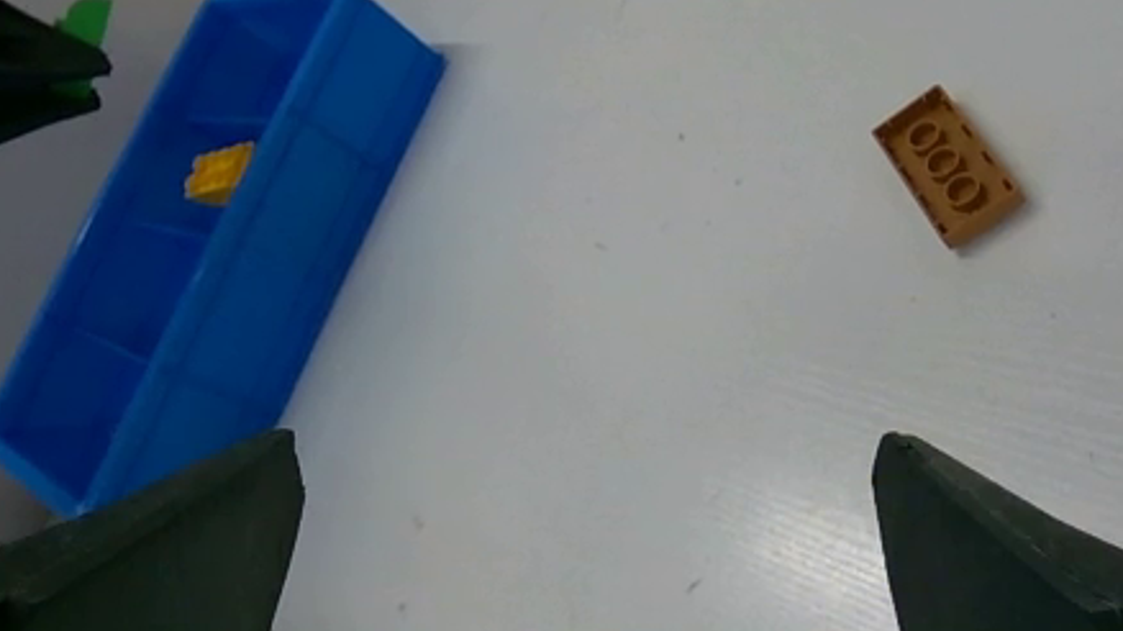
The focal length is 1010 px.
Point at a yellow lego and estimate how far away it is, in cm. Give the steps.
Position in the image: (216, 162)
Edges: (201, 202), (228, 147)
Size in pixels = √((228 - 201)² + (202 - 147)²) = 61 px
Physical size ≈ 4.1 cm
Distance = focal length · physical size / size in pixels = 1010 · 4.1 / 61 = 67.9 cm
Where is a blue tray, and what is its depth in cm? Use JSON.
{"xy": [170, 342], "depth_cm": 53.7}
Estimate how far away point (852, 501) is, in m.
0.356
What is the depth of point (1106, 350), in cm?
32.4
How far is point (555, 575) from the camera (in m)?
0.424
